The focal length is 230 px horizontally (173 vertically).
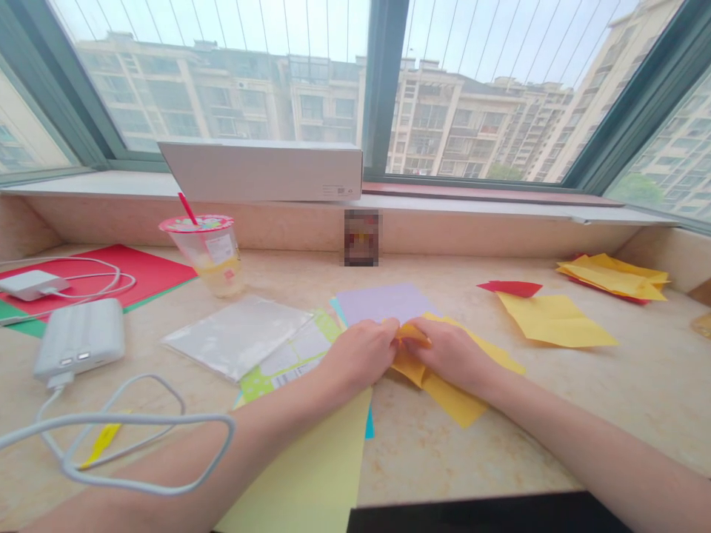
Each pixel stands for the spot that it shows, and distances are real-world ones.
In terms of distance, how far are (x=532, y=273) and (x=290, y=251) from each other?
24.69 inches

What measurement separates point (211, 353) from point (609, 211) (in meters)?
0.978

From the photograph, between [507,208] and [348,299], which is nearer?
[348,299]

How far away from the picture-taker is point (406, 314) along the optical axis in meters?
0.418

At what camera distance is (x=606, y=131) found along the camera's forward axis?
0.650 m

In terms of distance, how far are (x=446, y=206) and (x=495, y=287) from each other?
10.99 inches

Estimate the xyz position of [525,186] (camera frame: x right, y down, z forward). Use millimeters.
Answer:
(558, -347, 724)

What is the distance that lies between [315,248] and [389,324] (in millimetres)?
395

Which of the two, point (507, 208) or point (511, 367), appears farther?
point (507, 208)

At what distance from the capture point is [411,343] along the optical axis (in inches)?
13.12

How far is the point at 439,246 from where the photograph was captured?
622 mm

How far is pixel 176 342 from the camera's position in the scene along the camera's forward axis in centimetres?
34.8

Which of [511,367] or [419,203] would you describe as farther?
[419,203]

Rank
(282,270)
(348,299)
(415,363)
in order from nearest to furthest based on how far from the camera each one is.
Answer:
(415,363), (348,299), (282,270)

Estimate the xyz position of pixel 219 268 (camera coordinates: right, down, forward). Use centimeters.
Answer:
(-21.8, 0.3, 39.5)

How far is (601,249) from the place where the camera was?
632mm

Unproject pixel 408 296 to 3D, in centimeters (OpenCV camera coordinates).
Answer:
(10.5, 7.9, 46.0)

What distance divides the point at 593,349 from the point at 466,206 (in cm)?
44.6

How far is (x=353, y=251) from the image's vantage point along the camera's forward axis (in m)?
0.551

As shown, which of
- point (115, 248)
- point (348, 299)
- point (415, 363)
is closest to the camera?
point (415, 363)

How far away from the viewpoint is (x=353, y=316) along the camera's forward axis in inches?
16.07

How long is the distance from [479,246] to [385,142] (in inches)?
18.62

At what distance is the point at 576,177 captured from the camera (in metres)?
0.765
